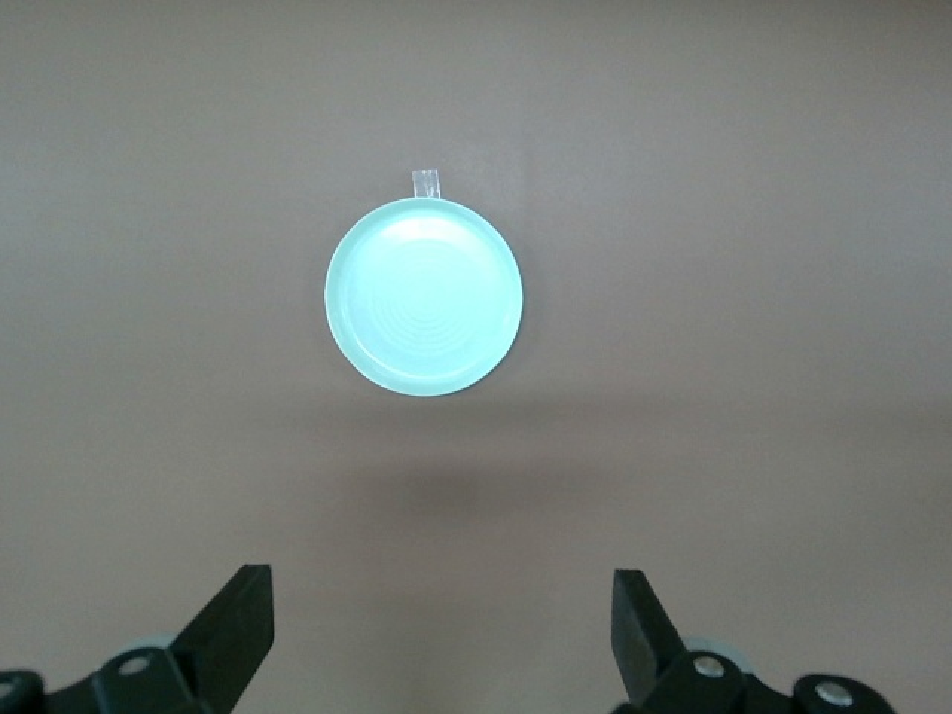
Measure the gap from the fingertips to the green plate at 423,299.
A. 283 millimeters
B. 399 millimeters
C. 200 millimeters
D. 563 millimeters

B. 399 millimeters

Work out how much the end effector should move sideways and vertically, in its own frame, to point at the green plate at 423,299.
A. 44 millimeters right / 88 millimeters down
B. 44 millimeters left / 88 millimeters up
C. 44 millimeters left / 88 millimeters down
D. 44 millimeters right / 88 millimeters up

B. 44 millimeters left / 88 millimeters up

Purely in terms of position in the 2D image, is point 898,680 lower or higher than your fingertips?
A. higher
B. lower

B. lower

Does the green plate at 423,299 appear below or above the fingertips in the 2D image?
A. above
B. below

A. above

